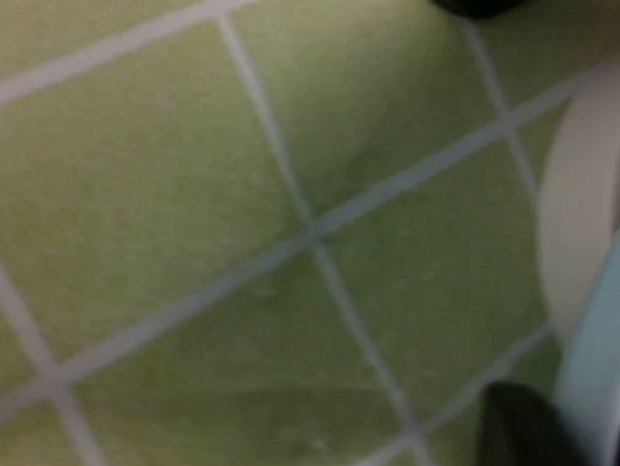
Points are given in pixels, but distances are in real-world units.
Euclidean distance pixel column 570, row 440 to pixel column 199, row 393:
0.058 meters.
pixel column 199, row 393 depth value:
0.121 meters.
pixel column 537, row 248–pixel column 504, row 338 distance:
0.020 meters.
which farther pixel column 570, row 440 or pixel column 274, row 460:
Pixel column 274, row 460.
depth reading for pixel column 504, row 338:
0.146 meters.
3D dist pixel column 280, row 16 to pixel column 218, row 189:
0.034 meters.
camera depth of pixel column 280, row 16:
0.134 meters.
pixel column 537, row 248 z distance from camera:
0.152 meters.
